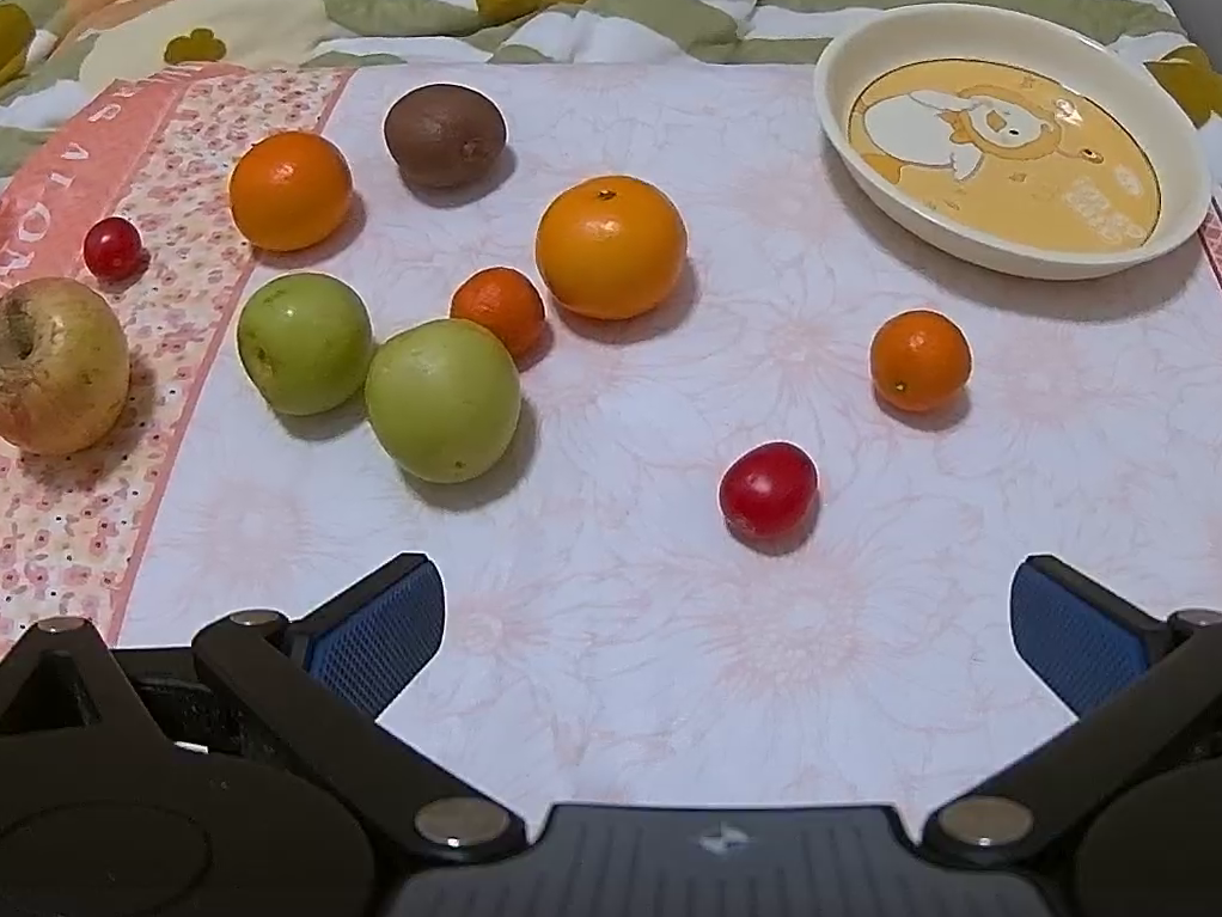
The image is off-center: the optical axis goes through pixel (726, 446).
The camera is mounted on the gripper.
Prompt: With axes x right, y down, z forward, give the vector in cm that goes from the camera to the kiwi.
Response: (-12.2, -9.7, 37.5)

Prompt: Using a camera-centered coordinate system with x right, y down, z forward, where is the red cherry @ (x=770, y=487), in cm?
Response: (1.6, 4.2, 28.7)

